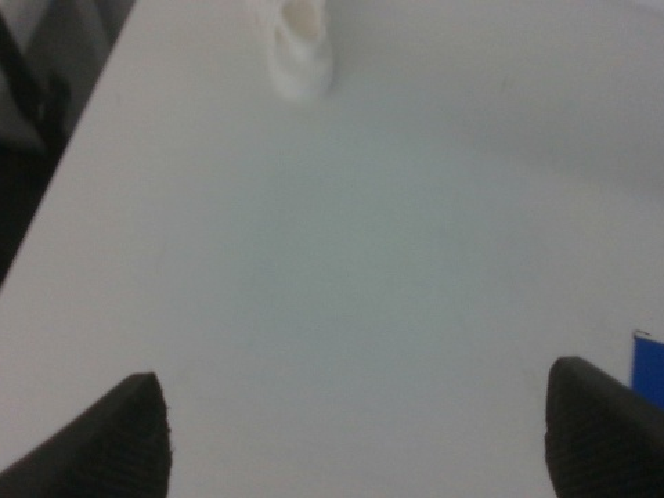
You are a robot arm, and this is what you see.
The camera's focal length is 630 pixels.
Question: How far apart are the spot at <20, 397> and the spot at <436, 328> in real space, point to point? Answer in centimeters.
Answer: 26.2

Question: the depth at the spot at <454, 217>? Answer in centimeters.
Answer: 45.8

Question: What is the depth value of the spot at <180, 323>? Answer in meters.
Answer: 0.403

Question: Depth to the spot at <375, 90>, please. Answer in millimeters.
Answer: 491

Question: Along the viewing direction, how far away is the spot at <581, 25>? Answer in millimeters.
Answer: 553

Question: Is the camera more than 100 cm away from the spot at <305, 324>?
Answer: no

